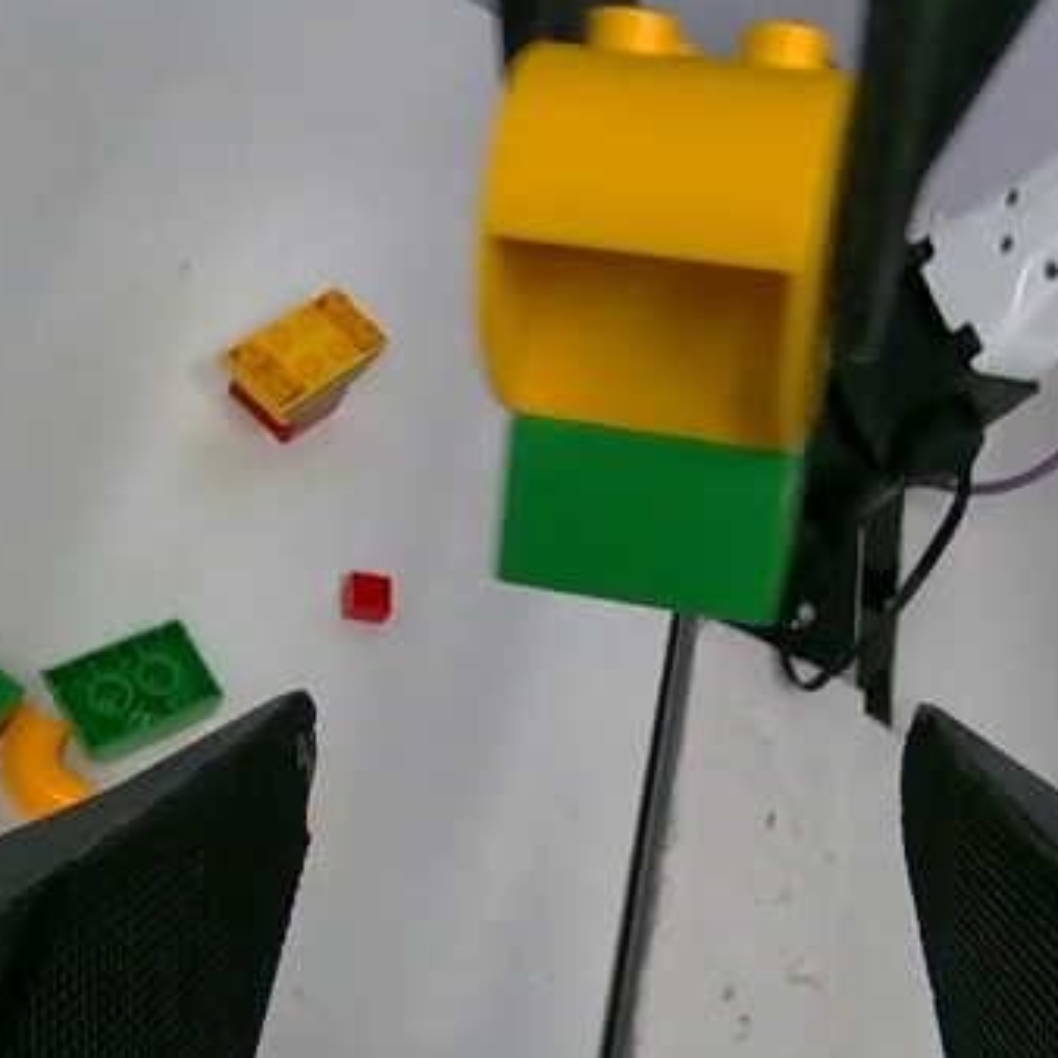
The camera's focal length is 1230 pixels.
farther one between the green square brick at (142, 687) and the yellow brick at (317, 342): The yellow brick
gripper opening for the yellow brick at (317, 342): 3 centimetres
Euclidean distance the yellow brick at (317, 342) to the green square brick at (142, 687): 15 centimetres
